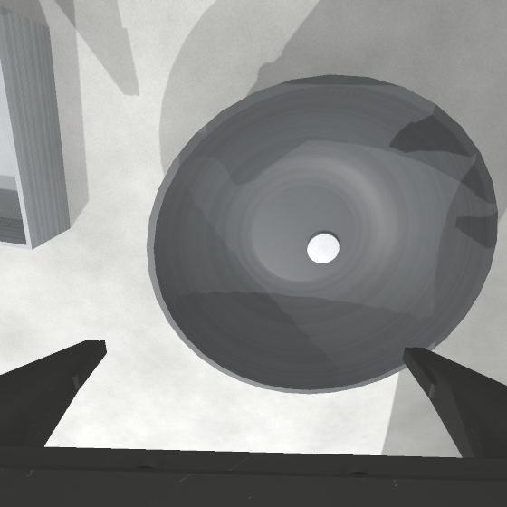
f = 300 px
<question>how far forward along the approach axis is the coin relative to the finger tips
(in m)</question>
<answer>0.078</answer>
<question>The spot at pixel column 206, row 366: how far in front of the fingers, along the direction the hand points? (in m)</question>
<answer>0.092</answer>
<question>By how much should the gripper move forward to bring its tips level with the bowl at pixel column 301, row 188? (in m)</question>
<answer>0.077</answer>
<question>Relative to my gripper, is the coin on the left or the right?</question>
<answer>right</answer>
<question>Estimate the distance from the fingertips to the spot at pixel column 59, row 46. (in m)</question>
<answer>0.159</answer>
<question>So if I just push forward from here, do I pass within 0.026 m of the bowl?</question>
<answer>no</answer>
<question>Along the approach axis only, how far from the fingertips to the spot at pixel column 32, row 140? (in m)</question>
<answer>0.058</answer>
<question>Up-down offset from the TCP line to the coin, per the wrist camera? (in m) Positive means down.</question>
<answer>-0.010</answer>
